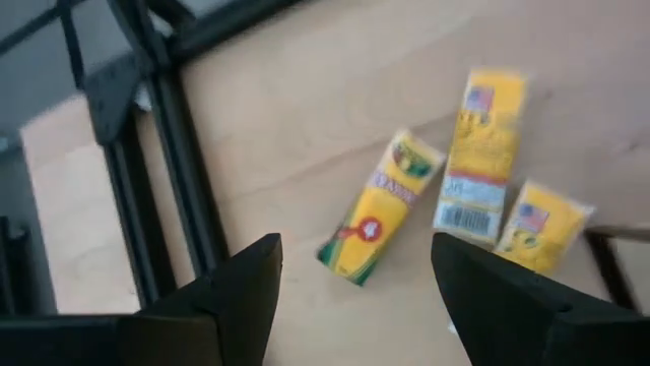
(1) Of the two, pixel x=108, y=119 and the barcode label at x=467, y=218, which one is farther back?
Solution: It's pixel x=108, y=119.
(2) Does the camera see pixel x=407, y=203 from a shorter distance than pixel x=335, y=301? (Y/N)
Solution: Y
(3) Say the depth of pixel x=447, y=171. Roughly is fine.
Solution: That's 0.19 m.
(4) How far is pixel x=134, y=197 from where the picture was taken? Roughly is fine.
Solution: It's roughly 0.24 m from the lens.
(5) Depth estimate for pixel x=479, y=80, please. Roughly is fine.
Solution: Roughly 0.18 m from the viewpoint.
